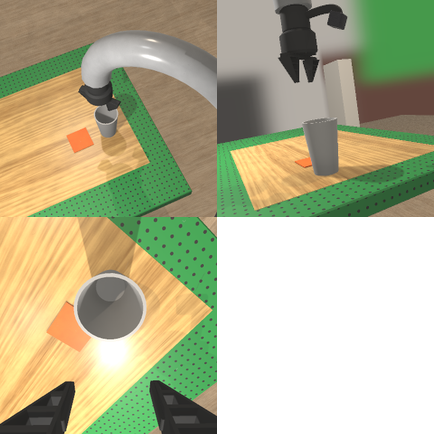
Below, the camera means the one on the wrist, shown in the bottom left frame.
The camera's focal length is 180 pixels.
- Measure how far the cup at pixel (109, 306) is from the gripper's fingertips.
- Estimated at 5.8 in.
